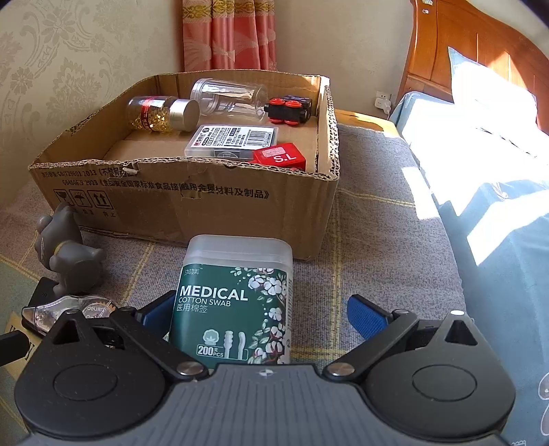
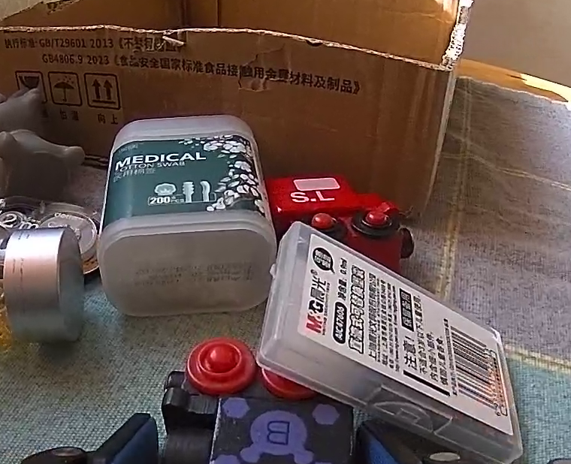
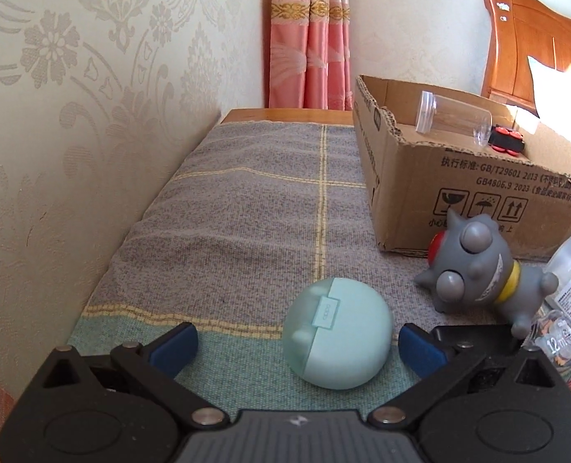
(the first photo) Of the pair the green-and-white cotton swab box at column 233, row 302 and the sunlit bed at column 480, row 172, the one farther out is the sunlit bed.
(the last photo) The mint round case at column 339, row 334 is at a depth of 12.6 centimetres.
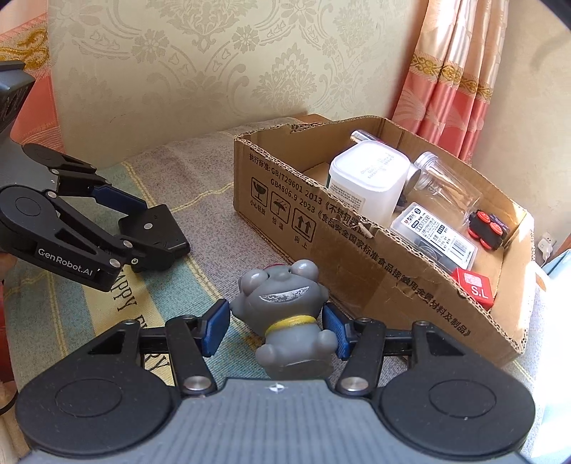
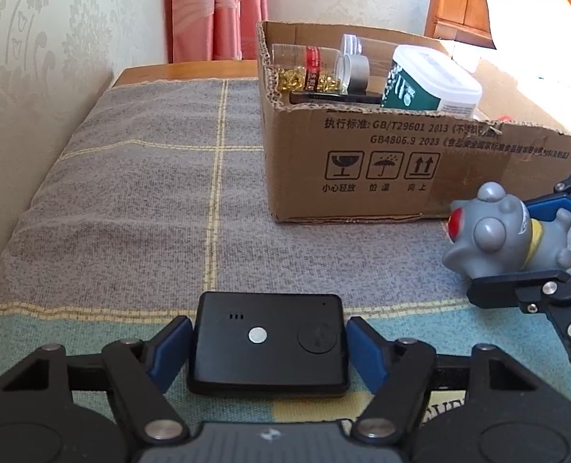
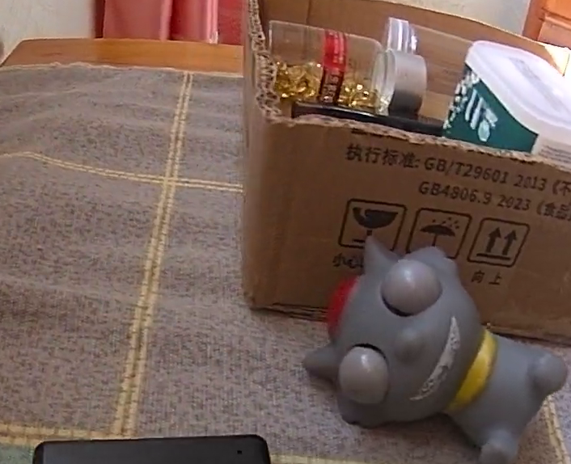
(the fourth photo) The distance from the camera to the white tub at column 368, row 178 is 15.0 centimetres.
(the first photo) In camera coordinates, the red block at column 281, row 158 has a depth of 19.4 centimetres.
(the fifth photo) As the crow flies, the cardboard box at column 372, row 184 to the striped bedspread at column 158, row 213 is 13.3 centimetres.
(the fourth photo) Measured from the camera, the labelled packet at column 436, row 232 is 22.3 centimetres away.
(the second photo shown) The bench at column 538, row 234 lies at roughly 26.6 centimetres from the camera.
